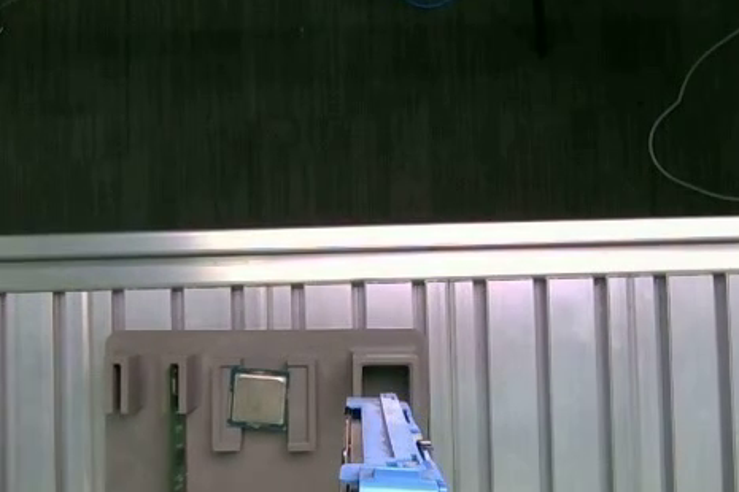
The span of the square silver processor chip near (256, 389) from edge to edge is 0.03 metres.
